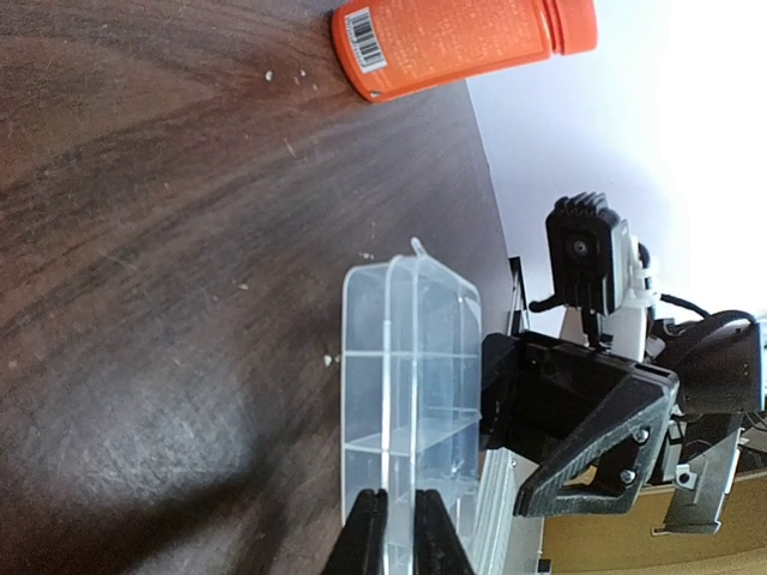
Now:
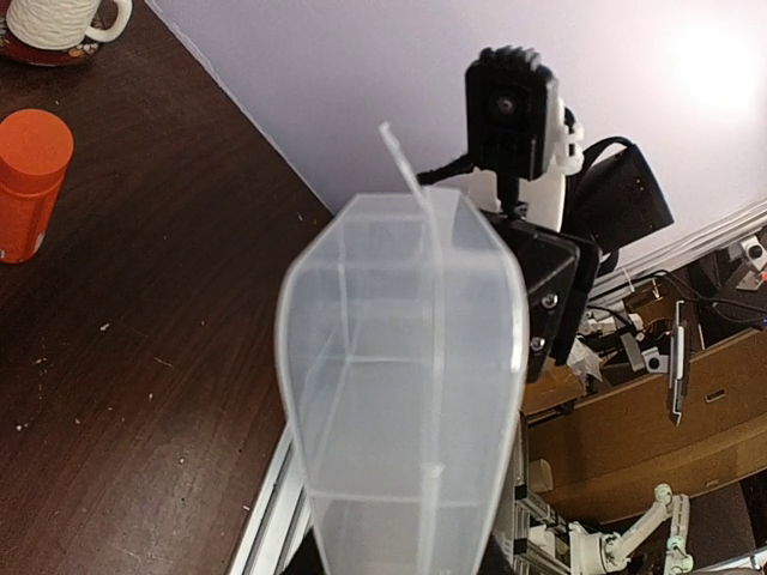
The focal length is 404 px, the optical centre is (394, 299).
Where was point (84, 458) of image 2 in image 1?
hidden
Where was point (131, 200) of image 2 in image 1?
[433, 124]
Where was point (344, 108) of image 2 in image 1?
[554, 151]
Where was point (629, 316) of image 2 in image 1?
[685, 429]
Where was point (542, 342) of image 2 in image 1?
moved
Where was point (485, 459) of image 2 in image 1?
moved
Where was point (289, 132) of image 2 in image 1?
[490, 145]
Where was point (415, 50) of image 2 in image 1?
[637, 134]
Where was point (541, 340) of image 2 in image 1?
moved
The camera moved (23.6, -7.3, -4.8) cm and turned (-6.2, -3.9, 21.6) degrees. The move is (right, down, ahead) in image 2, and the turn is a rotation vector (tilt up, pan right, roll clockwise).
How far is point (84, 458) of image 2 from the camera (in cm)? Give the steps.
Same point in image 1: hidden, so can't triangulate
Estimated depth ≈ 20.3 cm
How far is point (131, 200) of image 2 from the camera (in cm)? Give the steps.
Same point in image 1: (433, 124)
Lens distortion: too large to triangulate
Estimated depth ≈ 31.2 cm
